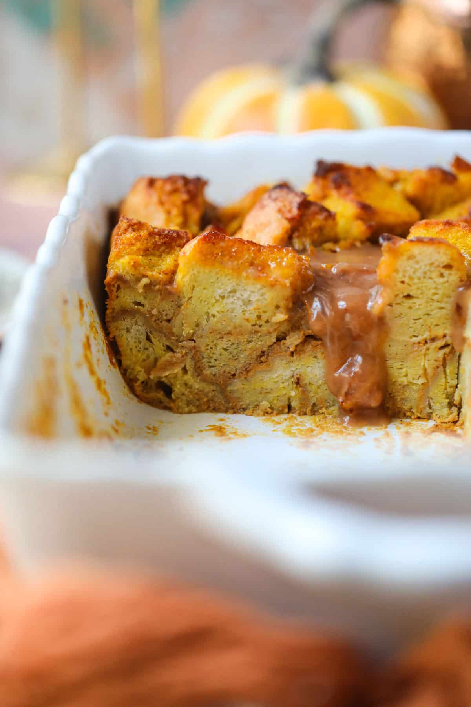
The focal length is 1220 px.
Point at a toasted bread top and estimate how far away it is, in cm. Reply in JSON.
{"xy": [245, 259], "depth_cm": 31.4}
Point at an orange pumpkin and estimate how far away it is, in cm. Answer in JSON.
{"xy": [304, 102], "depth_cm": 52.7}
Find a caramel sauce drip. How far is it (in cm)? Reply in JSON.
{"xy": [351, 333], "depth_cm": 31.7}
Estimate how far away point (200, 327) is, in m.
0.323
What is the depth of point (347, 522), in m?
0.214
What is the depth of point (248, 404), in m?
0.334
